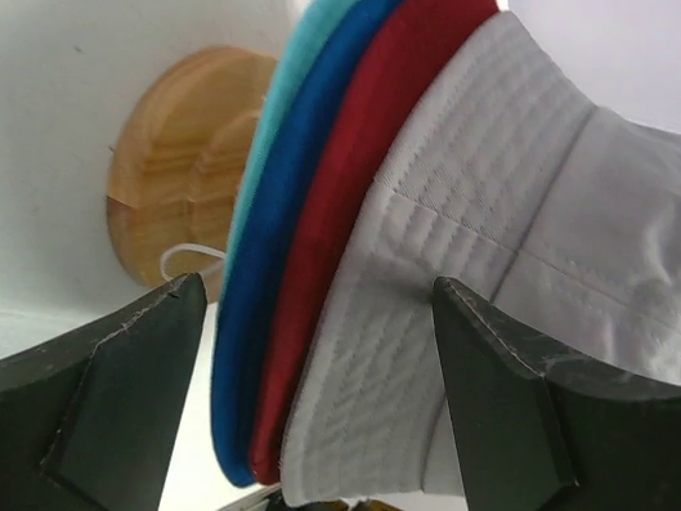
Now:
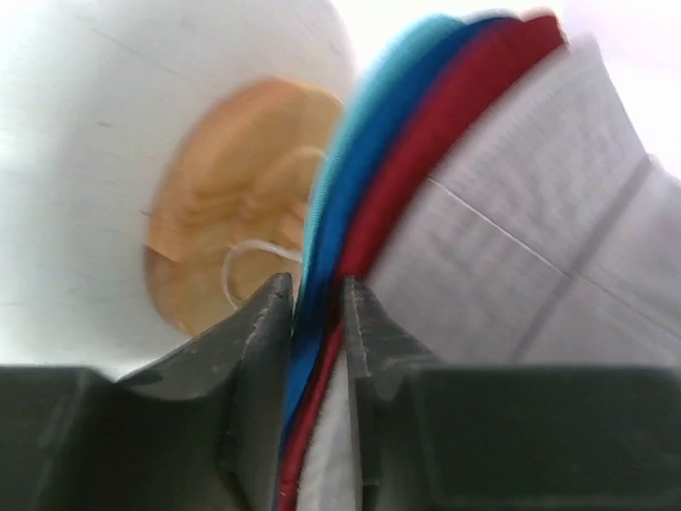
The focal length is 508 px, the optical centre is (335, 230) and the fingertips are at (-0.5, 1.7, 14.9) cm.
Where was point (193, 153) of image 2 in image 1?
[152, 103]
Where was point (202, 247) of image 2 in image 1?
[161, 197]
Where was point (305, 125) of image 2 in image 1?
[257, 89]
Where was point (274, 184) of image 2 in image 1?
[230, 144]
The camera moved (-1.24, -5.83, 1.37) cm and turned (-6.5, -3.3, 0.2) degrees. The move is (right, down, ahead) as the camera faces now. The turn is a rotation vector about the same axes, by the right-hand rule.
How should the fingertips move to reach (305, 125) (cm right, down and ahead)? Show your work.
Same point in image 1: (257, 89)
Lens distortion: small
Corrected for the turn = (257, 89) rotated by (6.5, 3.3, -0.2) degrees = (284, 26)
Parallax in y = 26 − 125 = -99 px
Pixels from centre = 26 − 230 = -204 px
Depth = (focal length × move down − pixels from centre × move ahead) ÷ parallax = (508 × (-5.83) − (-204) × 1.37) ÷ (-99) = (-2961.64 − (-279.48)) ÷ (-99) = -2682.16 ÷ (-99) = 27.1 cm
Right of the camera = (x − centre x) × depth ÷ focal length = (305 − 335) × 27.1 ÷ 508 = -1.6 cm
Down from the camera = (y − centre y) × depth ÷ focal length = (125 − 230) × 27.1 ÷ 508 = -5.6 cm
From the fingertips = (right, down, depth) − fingertips = (-1.6, -5.6, 27.1) − (-0.5, 1.7, 14.9) = (-1.1, -7.3, 12.2) cm
Is that point where the fingertips would close? no
